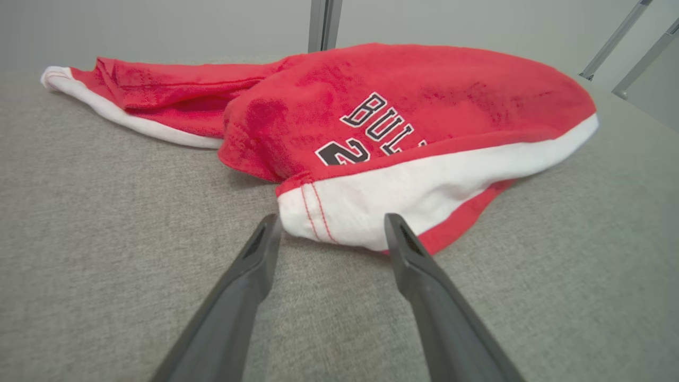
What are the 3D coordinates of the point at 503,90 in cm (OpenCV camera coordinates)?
(10.8, -7.5, 16.7)

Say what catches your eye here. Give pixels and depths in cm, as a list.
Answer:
- garment (372,106): 14.2 cm

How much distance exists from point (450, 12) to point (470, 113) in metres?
0.627

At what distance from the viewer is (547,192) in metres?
0.184

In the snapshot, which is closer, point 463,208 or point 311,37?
point 463,208

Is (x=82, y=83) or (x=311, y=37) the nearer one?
(x=82, y=83)

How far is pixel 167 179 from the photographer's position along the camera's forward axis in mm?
135

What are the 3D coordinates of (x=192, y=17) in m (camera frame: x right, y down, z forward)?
(-0.260, -0.328, 0.438)

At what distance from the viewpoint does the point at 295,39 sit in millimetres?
532

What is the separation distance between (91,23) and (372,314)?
606 mm

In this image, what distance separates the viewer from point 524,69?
179mm

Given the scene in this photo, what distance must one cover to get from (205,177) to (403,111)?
0.116m

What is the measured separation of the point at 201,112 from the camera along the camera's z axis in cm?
16.3

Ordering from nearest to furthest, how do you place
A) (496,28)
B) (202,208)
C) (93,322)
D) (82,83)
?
(93,322), (202,208), (82,83), (496,28)

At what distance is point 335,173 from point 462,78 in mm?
110

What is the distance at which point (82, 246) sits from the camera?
0.347 ft

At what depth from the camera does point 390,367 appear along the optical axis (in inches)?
3.91

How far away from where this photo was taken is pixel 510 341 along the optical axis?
114mm
